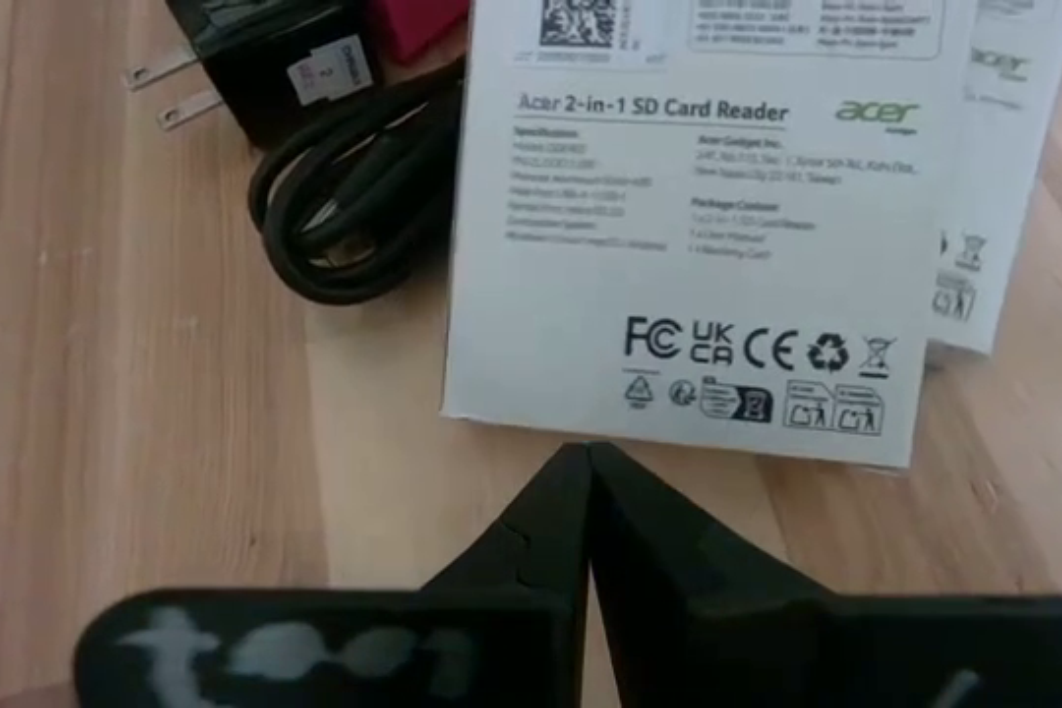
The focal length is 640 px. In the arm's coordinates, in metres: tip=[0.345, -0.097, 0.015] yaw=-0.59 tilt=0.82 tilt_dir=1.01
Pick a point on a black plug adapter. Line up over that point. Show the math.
Black plug adapter: pixel (276, 48)
Where the gripper would land: (590, 499)
Error right in the image: about -0.067 m
Error up in the image: about 0.091 m
Image right, in the arm's axes = (cos(yaw), sin(yaw)) = (cos(-0.59), sin(-0.59)) = (0.831, -0.556)
Image up, in the arm's axes = (-sin(yaw), cos(yaw)) = (0.556, 0.831)
Move = error right * image right + error up * image up = -0.067 * (0.831, -0.556) + 0.091 * (0.556, 0.831) = (-0.005, 0.113) m
Target = tip + move = (0.345, -0.097) + (-0.005, 0.113) = (0.340, 0.016) m
Length of the move = sqrt((-0.005)^2 + 0.113^2) = 0.113 m
Lined up before the move (within 0.02 m)? 0.113 >= 0.02, so no
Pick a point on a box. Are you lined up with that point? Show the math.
Box: pixel (708, 140)
Where the gripper would land: (590, 499)
Error right in the image: about 0.019 m
Error up in the image: about 0.047 m
Image right, in the arm's axes = (cos(yaw), sin(yaw)) = (cos(-0.59), sin(-0.59)) = (0.831, -0.556)
Image up, in the arm's axes = (-sin(yaw), cos(yaw)) = (0.556, 0.831)
Move = error right * image right + error up * image up = 0.019 * (0.831, -0.556) + 0.047 * (0.556, 0.831) = (0.042, 0.028) m
Target = tip + move = (0.345, -0.097) + (0.042, 0.028) = (0.387, -0.069) m
Length of the move = sqrt(0.042^2 + 0.028^2) = 0.050 m
Lined up (within 0.02 m)? 0.050 >= 0.02, so no
